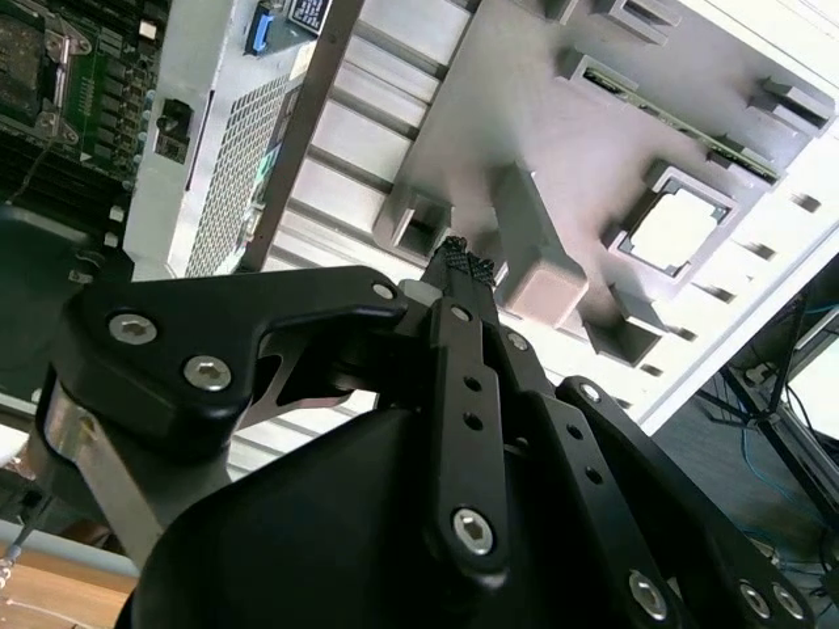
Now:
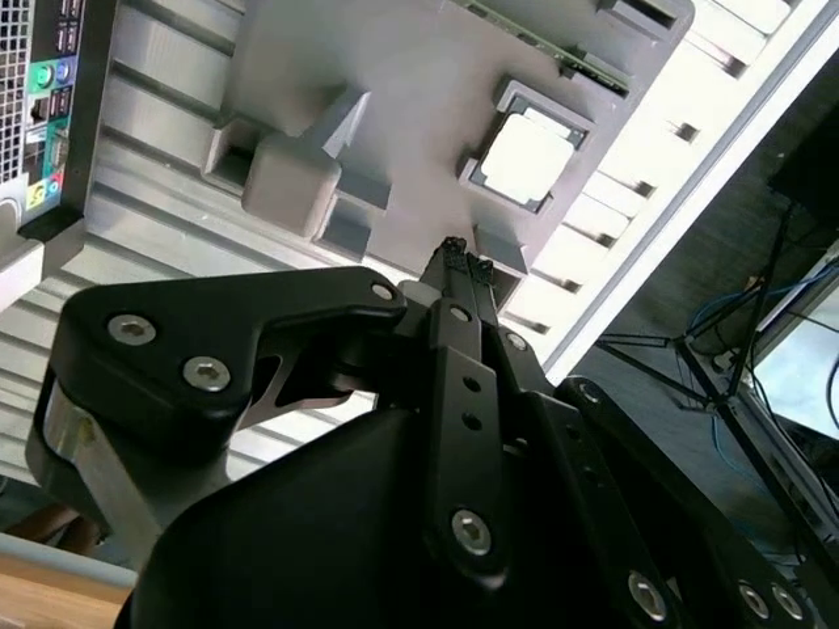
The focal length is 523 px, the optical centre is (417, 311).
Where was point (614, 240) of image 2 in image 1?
[732, 296]
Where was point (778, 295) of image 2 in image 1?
[817, 314]
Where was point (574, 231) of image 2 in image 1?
[700, 289]
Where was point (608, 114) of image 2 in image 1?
[748, 193]
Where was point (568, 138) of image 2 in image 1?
[712, 214]
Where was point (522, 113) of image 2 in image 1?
[674, 193]
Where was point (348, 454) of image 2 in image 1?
on the gripper
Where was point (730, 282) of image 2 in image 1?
hidden
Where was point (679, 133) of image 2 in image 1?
[801, 203]
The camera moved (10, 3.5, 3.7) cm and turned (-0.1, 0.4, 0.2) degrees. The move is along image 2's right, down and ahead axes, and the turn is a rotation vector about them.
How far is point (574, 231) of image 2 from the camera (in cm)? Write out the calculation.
Same point in image 1: (700, 289)
Lens distortion: small
With the camera's turn undone = (700, 289) rotated by (0.1, -0.4, -0.2) degrees = (695, 287)
Parallax in x = 695 - 574 = 121 px
Pixels from centre = 695 - 417 = 278 px
Depth = (focal length * move right - pixels from centre * move ahead) / parallax = (523 * 10 - 278 * 3.7) / 121 = (5230 - 1028.6) / 121 = 4201.4 / 121 = 34.7 cm
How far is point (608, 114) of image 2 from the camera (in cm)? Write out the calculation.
Same point in image 1: (748, 193)
Lens distortion: small
With the camera's turn undone = (748, 193) rotated by (0.1, -0.4, -0.2) degrees = (743, 191)
Parallax in x = 743 - 608 = 135 px
Pixels from centre = 743 - 417 = 326 px
Depth = (focal length * move right - pixels from centre * move ahead) / parallax = (523 * 10 - 326 * 3.7) / 135 = (5230 - 1206.2) / 135 = 4023.8 / 135 = 29.8 cm
